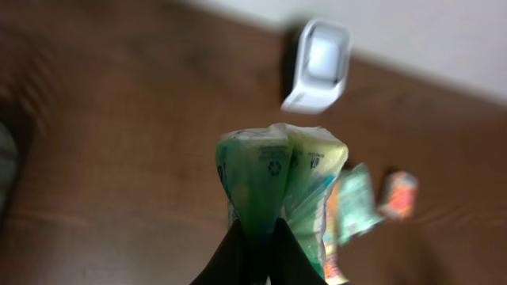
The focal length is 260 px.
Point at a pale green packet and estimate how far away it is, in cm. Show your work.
Location: (358, 218)
Edges: (360, 164), (360, 233)
Size in the image = 233 - 164 = 69 px
True size ≈ 11.8 cm
Distance = focal length × true size / size in the image = 260 × 11.8 / 69 = 44.5 cm
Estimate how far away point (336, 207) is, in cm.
42.5
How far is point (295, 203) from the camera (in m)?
0.09
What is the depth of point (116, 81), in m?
0.35
